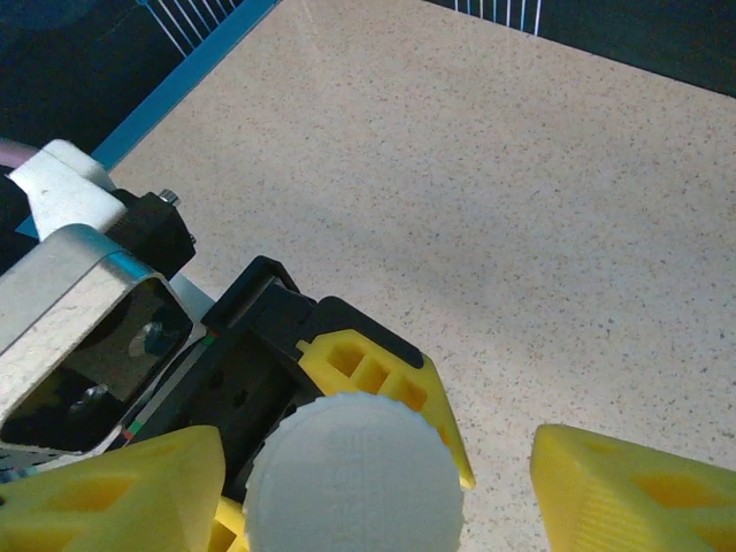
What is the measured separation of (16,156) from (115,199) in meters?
0.032

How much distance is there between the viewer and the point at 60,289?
88 mm

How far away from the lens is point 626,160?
1.384 ft

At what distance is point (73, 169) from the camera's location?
0.365 ft

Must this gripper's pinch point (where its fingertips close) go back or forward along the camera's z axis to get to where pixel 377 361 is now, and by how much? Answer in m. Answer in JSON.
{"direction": "forward", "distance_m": 0.048}

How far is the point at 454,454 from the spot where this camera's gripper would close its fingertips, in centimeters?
4.6

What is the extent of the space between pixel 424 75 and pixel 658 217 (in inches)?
11.77

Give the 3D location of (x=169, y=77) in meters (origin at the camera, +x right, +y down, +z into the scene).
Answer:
(-0.299, -0.303, 0.667)

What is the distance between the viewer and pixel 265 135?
55.8 centimetres

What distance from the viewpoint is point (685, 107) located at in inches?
16.84

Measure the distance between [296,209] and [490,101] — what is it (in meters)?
0.244

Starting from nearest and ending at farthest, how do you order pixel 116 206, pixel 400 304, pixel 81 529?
pixel 81 529 < pixel 116 206 < pixel 400 304

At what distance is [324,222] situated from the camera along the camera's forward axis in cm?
48.3

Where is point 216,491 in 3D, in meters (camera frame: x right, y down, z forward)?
(-0.031, 0.043, 0.090)

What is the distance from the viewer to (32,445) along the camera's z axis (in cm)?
9.0

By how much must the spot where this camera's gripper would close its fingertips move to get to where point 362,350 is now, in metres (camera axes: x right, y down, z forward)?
(-0.004, -0.013, 0.050)

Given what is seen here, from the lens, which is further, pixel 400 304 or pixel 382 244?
pixel 382 244

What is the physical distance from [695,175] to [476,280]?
216 millimetres

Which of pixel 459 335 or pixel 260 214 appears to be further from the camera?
pixel 260 214

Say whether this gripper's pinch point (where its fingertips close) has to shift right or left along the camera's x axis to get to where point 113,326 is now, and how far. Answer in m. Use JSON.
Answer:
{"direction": "left", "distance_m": 0.055}

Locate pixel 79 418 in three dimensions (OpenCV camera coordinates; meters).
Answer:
(-0.064, 0.031, 0.099)

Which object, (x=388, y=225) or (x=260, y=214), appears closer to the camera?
(x=388, y=225)

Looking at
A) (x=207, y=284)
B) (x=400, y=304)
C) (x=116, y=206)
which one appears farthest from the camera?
(x=207, y=284)

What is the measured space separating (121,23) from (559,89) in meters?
0.561

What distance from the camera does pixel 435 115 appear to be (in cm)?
50.2

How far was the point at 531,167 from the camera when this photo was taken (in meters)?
0.445

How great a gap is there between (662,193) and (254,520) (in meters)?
0.445
